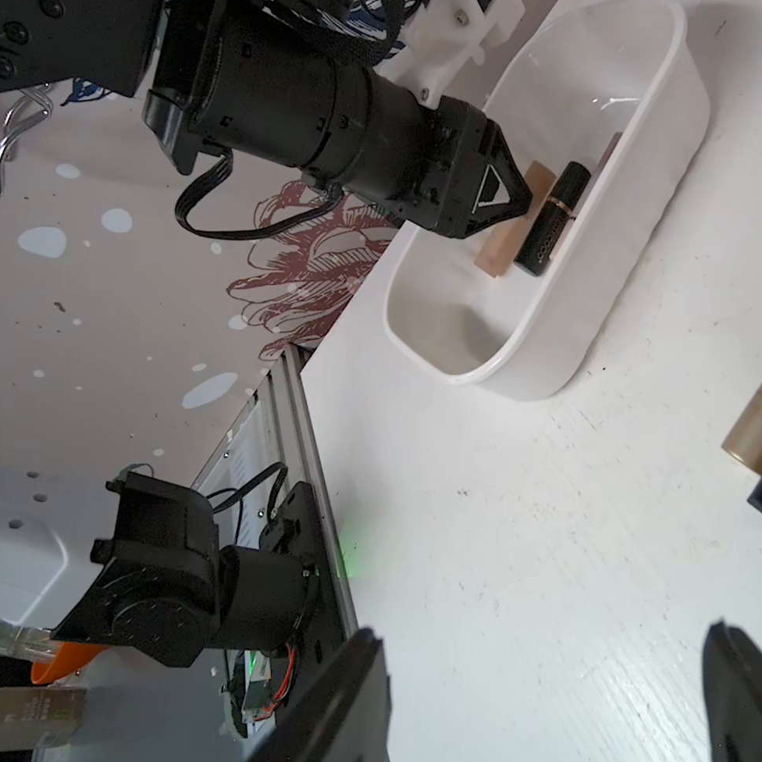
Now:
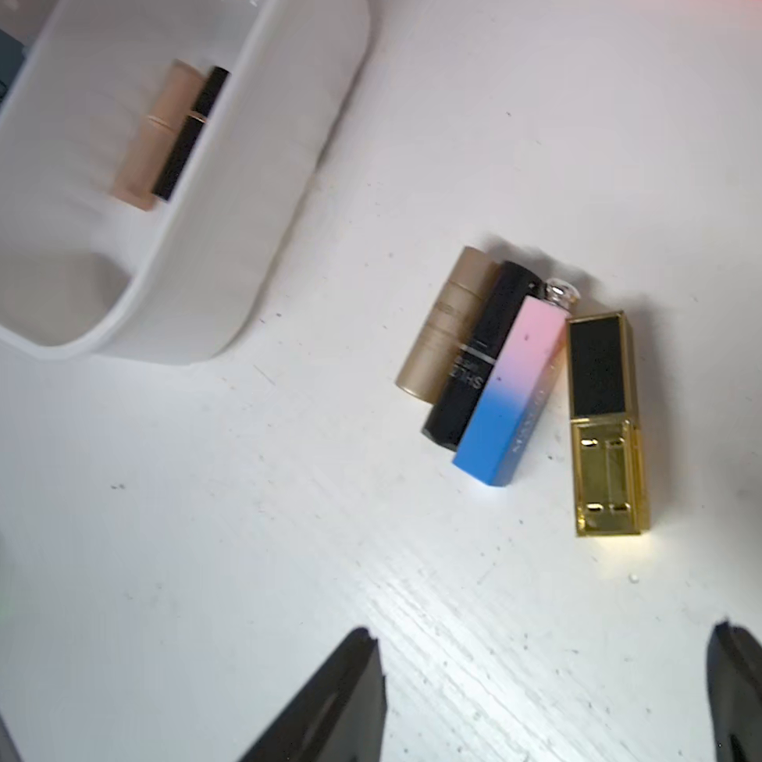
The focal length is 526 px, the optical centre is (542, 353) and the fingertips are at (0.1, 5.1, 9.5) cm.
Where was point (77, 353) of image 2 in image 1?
[465, 382]
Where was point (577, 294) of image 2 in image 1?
out of view
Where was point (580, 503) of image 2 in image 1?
out of view
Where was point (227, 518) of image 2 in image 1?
[546, 540]
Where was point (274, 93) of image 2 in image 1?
[631, 179]
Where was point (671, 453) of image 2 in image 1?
out of view
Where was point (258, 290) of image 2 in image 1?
[589, 346]
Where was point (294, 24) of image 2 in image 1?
[655, 121]
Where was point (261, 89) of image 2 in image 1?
[624, 176]
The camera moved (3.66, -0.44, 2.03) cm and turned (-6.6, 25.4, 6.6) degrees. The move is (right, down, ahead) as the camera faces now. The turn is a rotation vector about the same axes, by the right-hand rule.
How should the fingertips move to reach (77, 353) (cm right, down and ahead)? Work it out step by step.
In image 1: (465, 382)
Lens distortion: small
Corrected for the turn = (465, 382) rotated by (6.6, -25.4, -6.6) degrees = (193, 346)
Parallax in x = 193 - 77 = 116 px
Pixels from centre = 193 - 542 = -349 px
Depth = (focal length * move right - pixels from centre * move ahead) / parallax = (526 * 3.66 - (-349) * 2.03) / 116 = (1925.16 - (-708.47)) / 116 = 2633.63 / 116 = 22.7 cm
Right of the camera = (x - centre x) * depth / focal length = (77 - 542) * 22.7 / 526 = -20.1 cm
Down from the camera = (y - centre y) * depth / focal length = (353 - 353) * 22.7 / 526 = 0.0 cm
From the fingertips = (right, down, depth) - fingertips = (-20.1, 0.0, 22.7) - (0.1, 5.1, 9.5) = (-20.2, -5.1, 13.2) cm
If I closed now, would that point be between the fingertips? no
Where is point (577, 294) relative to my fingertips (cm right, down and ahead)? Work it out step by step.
In image 1: out of view, so can't triangulate
Estimated depth ≈ 21.5 cm
Right of the camera ≈ 1.4 cm
Down from the camera ≈ -2.2 cm
From the fingertips = (right, down, depth) - fingertips = (1.4, -2.2, 21.5) - (0.1, 5.1, 9.5) = (1.3, -7.3, 12.0) cm
If I closed now, would that point be between the fingertips? no
